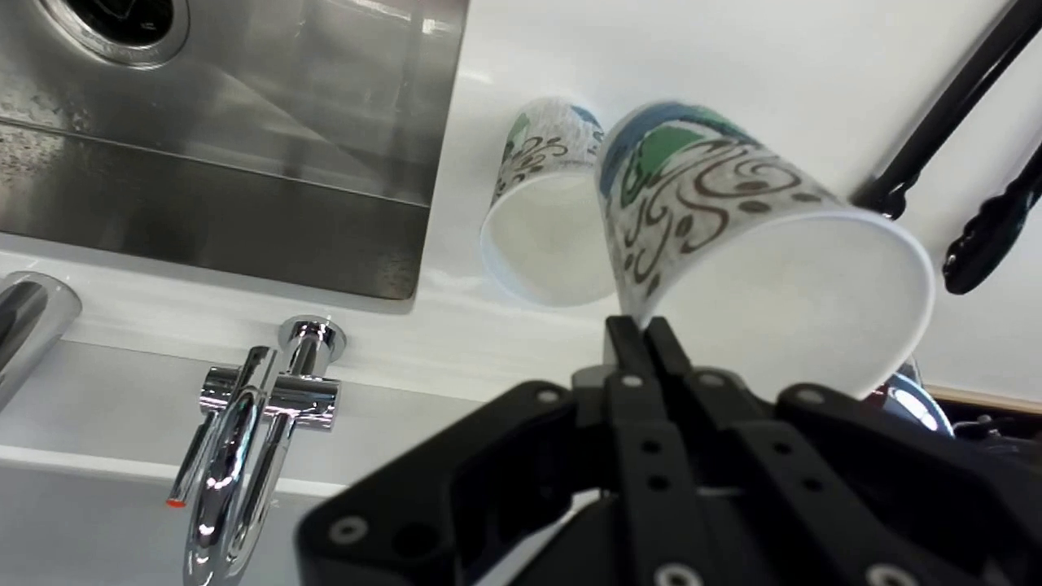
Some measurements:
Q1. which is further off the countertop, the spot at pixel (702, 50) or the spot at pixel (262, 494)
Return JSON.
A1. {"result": "spot at pixel (262, 494)"}

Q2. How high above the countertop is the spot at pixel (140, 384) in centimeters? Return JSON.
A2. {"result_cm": 3.5}

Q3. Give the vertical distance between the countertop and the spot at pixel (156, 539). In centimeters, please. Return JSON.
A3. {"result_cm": 15.1}

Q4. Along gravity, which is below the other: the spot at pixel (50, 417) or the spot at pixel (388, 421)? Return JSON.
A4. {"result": "spot at pixel (388, 421)"}

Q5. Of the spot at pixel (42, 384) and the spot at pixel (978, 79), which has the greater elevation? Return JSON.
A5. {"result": "spot at pixel (42, 384)"}

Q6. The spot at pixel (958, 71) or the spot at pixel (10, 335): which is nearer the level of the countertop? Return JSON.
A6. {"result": "spot at pixel (958, 71)"}

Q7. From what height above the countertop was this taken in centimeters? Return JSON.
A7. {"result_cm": 35.5}

